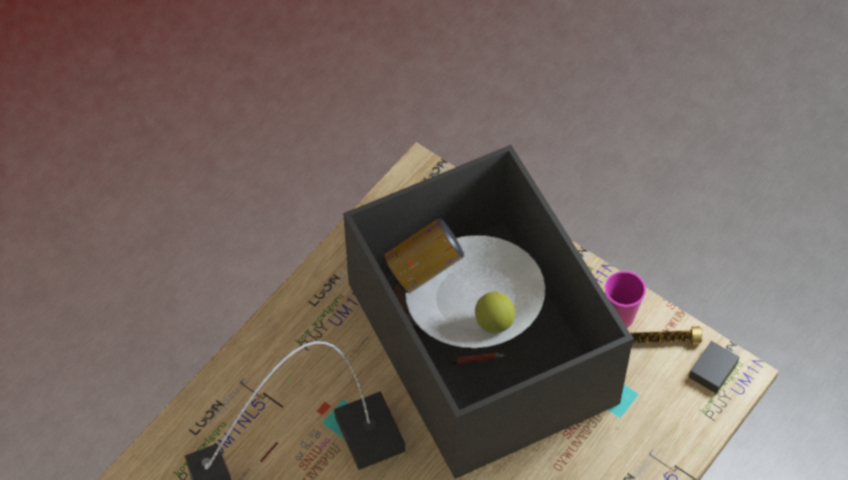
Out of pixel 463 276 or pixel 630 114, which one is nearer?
pixel 463 276

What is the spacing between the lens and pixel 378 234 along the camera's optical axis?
9.505 ft

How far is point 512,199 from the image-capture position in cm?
296.1

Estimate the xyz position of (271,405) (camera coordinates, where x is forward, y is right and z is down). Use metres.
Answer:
(2.879, -0.247, 0.268)

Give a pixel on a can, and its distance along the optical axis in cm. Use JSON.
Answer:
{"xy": [423, 256], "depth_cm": 275.9}

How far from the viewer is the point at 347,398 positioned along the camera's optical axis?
113.58 inches

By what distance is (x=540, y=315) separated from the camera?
2962 mm

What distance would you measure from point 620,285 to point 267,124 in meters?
1.252

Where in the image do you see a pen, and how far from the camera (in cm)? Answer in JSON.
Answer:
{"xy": [476, 358], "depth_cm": 290.9}

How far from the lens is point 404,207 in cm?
286.7

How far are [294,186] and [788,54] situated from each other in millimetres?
1163

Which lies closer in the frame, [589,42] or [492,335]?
[492,335]

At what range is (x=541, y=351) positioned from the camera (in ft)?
9.601

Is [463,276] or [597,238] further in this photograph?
[597,238]

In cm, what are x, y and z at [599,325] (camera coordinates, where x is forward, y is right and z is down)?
(279.1, 27.6, 13.4)

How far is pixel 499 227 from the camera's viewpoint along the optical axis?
305.4 centimetres

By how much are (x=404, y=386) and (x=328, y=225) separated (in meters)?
0.952

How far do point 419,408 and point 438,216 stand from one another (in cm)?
32.3

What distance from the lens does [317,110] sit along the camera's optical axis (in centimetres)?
395.2
